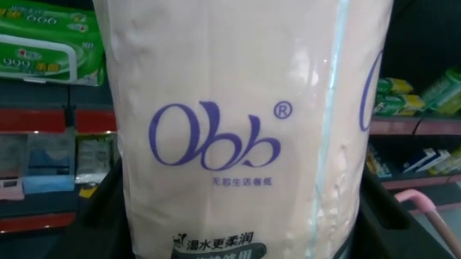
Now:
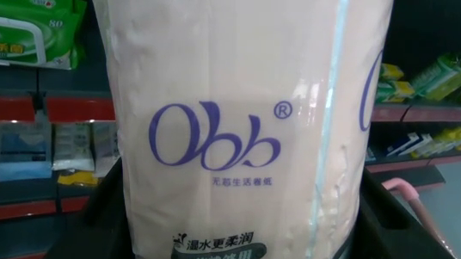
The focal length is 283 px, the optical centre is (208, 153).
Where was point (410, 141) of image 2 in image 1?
[427, 157]
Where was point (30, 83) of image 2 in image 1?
[63, 98]
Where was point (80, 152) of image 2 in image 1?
[101, 167]
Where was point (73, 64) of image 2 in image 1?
[100, 81]
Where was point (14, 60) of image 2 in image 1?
[50, 78]
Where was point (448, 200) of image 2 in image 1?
out of view
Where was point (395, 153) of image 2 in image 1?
[412, 170]
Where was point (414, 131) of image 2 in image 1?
[431, 146]
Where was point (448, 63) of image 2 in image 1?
[456, 76]
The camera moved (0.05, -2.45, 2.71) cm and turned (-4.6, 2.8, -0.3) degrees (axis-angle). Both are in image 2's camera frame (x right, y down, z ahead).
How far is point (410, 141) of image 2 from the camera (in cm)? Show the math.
In image 1: (427, 157)
Lens distortion: too large to triangulate
Depth ≈ 118.1 cm
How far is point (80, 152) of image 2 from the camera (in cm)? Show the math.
In image 1: (101, 167)
Lens distortion: small
Without the rotation = (101, 167) rotated by (4.6, -2.8, 0.3) degrees = (85, 144)
Parallax in y = 144 − 152 = -8 px, too small to triangulate
Depth ≈ 76.7 cm
